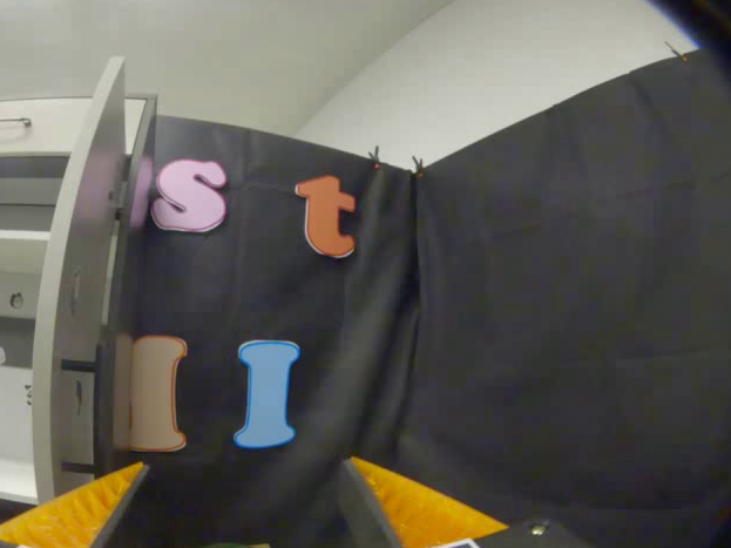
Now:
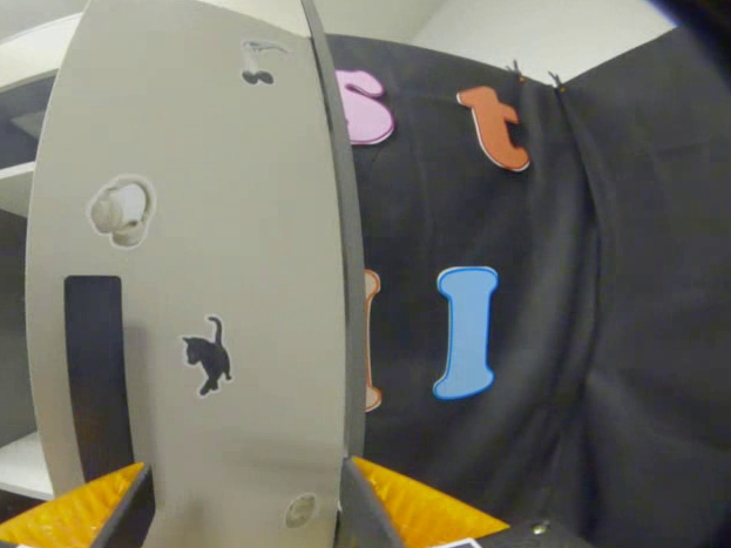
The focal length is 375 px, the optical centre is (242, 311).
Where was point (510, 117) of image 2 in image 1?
[347, 206]
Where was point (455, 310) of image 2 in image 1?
[255, 376]
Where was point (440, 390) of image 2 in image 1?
[240, 439]
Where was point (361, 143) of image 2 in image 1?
[190, 231]
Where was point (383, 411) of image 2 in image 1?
[187, 451]
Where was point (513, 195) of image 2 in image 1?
[330, 278]
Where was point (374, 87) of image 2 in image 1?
[219, 178]
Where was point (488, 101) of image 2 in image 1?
[328, 191]
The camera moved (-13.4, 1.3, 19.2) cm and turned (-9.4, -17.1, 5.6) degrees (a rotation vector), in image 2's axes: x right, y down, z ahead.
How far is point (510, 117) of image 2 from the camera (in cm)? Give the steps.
In image 1: (347, 206)
Lens distortion: too large to triangulate
Depth by eye ≈ 67.6 cm
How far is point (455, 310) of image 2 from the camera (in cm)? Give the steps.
In image 1: (255, 376)
Lens distortion: too large to triangulate
Depth by eye ≈ 70.3 cm
